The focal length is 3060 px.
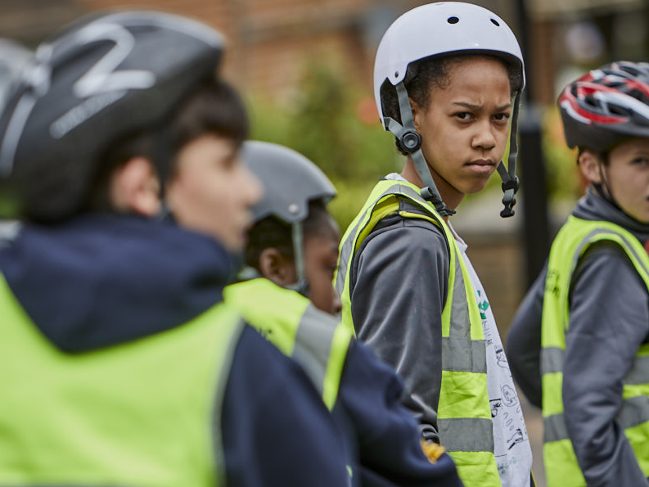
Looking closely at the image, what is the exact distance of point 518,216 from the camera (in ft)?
69.2

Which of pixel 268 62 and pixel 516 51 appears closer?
pixel 516 51

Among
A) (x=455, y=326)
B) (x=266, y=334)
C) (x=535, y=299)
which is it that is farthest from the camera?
(x=535, y=299)

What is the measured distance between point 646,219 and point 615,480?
95 cm

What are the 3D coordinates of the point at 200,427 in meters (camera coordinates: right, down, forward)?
(-0.14, 0.22, 3.59)

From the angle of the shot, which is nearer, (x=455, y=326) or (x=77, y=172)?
(x=77, y=172)

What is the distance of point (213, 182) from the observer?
389cm

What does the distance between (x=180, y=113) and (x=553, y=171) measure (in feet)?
67.2

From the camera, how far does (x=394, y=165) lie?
2397 centimetres

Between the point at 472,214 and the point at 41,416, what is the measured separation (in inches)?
802

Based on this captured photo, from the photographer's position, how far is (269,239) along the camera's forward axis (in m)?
6.53

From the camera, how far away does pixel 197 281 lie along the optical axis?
12.2 feet

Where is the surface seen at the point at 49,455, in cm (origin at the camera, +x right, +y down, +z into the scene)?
(-33, 25, 362)

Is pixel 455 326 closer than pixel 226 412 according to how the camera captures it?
No

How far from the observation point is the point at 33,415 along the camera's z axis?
3.63 meters

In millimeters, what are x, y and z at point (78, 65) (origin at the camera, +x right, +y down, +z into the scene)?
(-312, -225, 3883)

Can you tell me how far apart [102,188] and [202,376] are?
13.3 inches

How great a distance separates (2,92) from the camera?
18100 mm

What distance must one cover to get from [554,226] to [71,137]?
17152 millimetres

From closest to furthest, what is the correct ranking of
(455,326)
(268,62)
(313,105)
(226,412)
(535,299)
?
(226,412)
(455,326)
(535,299)
(313,105)
(268,62)

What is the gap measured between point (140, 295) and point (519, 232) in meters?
17.3

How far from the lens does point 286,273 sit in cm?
653

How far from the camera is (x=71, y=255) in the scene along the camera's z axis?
145 inches
